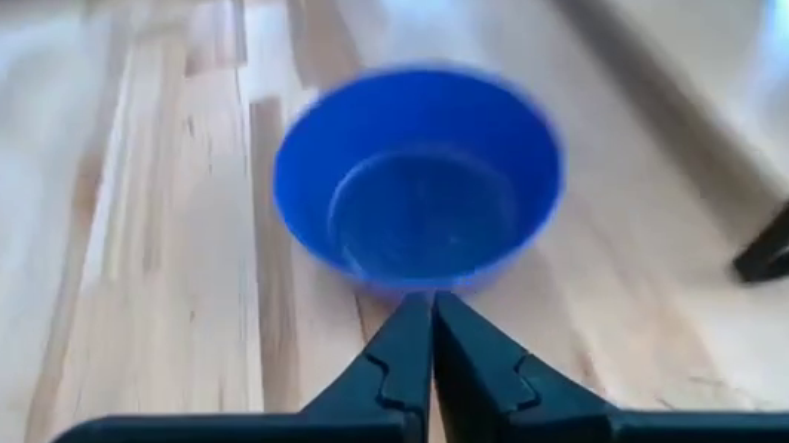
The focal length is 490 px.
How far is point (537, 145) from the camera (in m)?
0.211
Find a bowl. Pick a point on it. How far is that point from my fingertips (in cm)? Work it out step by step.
Where the fingertips would meet: pixel (437, 313), depth: about 10.9 cm
Bowl: pixel (417, 160), depth: about 24.9 cm
Forward = object depth - fingertip depth = 24.9 - 10.9 = 14.0 cm
Right of the fingertips: about 0.3 cm
Down from the fingertips: about -5.4 cm
Straight-line distance = sqrt(forward^2 + right^2 + down^2) = sqrt(14.0^2 + 0.3^2 + (-5.4)^2) = 15.0 cm
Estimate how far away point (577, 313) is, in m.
0.200
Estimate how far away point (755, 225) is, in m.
0.211
